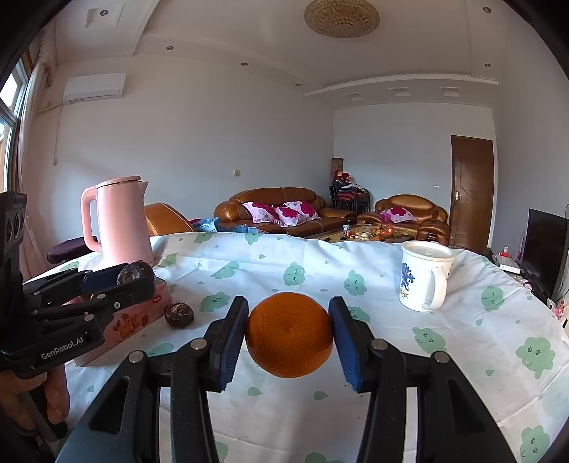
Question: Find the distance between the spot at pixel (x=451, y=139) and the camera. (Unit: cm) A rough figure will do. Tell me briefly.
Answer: The camera is 281 cm from the spot at pixel (x=451, y=139).

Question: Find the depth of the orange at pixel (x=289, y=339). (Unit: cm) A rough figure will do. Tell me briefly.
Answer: Its depth is about 9 cm.

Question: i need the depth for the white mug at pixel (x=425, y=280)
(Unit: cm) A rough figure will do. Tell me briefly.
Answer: Approximately 28 cm.

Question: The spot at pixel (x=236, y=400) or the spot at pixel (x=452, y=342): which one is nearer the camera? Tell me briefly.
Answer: The spot at pixel (x=236, y=400) sits closer.

